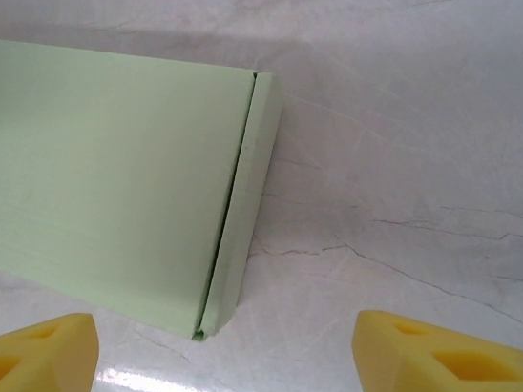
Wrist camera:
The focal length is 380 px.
How distant is the box located at (102, 175) from the gripper fingertips? Roughly is fine.
Answer: Roughly 9 cm
